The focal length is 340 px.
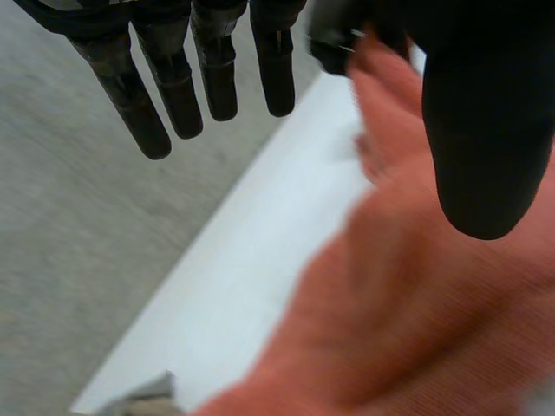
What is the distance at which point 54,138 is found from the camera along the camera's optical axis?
24.42 inches

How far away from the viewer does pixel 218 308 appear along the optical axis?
456 mm

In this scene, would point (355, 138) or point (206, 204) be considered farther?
point (206, 204)

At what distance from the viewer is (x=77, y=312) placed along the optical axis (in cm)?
63.4

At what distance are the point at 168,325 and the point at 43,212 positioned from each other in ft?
1.030

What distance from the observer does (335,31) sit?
308 mm

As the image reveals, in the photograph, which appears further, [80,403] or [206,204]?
[206,204]

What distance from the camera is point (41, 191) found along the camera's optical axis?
23.96 inches

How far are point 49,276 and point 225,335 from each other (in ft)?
1.353

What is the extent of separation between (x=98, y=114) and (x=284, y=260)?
498mm

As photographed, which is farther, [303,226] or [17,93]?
[17,93]

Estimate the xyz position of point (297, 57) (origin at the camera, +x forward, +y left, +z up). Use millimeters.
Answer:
(907, -52, 411)

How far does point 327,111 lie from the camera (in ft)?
2.208

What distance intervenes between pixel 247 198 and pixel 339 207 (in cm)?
30.0

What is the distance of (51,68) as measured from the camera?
2.033 ft

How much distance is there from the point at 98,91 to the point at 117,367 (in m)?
0.516

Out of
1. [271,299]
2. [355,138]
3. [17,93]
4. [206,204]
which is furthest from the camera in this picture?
[206,204]

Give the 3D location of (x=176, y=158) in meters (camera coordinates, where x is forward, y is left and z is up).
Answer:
(0.737, 0.221, 0.115)

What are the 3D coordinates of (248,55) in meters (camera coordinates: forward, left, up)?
(0.831, 0.073, 0.380)

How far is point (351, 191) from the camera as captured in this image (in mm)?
409

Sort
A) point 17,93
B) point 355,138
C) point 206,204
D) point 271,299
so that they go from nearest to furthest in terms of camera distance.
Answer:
1. point 271,299
2. point 355,138
3. point 17,93
4. point 206,204

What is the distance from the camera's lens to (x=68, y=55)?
63.4cm

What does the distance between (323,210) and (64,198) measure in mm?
497
